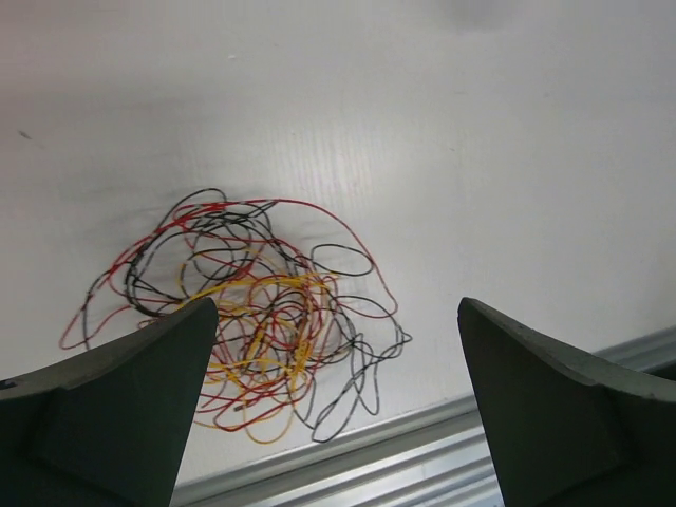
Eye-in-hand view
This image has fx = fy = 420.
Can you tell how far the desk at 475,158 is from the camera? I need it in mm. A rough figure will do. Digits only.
329
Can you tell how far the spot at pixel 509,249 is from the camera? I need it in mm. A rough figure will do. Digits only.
359
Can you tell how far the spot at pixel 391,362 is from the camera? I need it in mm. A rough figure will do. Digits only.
355
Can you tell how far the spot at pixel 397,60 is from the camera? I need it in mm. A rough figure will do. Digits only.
295
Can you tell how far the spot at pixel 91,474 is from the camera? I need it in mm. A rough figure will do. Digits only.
78
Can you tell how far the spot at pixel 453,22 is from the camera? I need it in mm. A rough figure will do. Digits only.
297
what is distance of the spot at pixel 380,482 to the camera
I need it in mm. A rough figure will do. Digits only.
382
